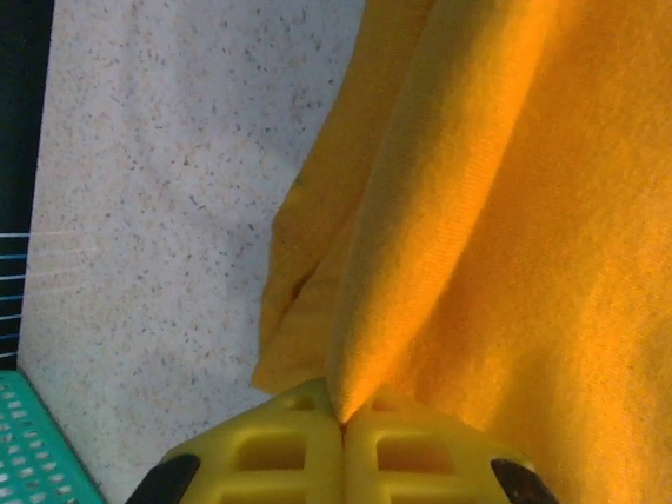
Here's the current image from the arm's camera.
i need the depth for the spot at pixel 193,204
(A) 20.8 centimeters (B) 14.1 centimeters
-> (A)
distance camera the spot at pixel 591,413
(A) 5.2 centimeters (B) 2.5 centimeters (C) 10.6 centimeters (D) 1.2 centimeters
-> (C)
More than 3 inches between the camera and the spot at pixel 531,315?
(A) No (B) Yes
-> (B)
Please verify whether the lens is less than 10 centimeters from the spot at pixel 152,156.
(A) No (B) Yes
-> (A)
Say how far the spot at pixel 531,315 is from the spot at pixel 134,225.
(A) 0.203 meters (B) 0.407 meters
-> (A)
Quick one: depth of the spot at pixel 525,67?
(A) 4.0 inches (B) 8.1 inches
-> (A)
